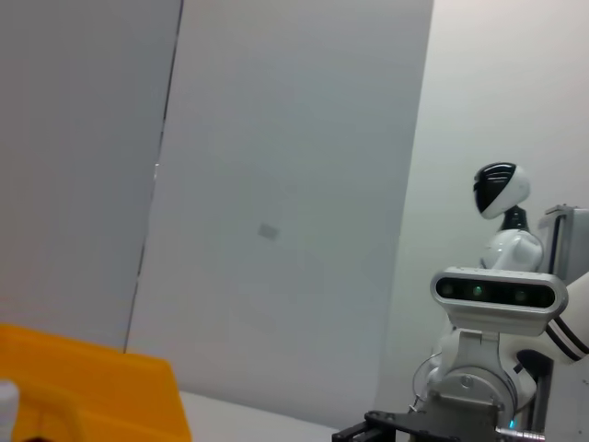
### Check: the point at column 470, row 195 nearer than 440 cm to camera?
Yes.

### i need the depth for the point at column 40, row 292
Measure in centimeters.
67.9 cm.

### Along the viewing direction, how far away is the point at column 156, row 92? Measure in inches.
34.7 in.

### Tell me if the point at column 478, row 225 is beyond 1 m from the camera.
Yes.

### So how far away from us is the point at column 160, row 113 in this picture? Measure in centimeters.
90.3 cm.

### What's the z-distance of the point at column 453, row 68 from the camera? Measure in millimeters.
2529 mm.

